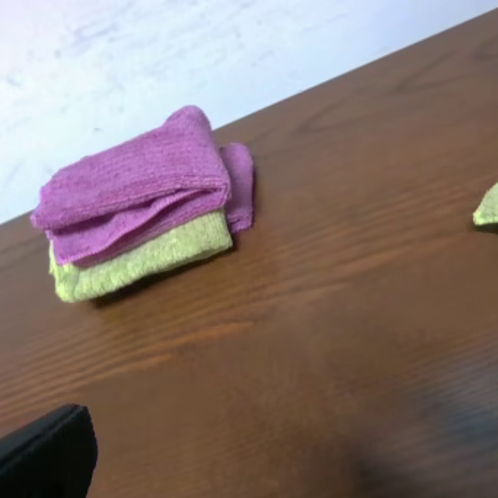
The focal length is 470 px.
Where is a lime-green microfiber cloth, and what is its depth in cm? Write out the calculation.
Position in the image: (195, 240)
Edge pixels: (54, 276), (230, 237)
Size in pixels = sqrt((230 - 54)^2 + (276 - 237)^2) = 180 px
Actual size ≈ 14.1 cm
Depth = focal length * actual size / size in pixels = 470 * 14.1 / 180 = 36.8 cm
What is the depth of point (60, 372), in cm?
36.3
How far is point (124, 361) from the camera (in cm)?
34.8
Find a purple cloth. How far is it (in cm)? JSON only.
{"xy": [144, 187], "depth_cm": 35.5}
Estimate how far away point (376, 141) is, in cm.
44.8
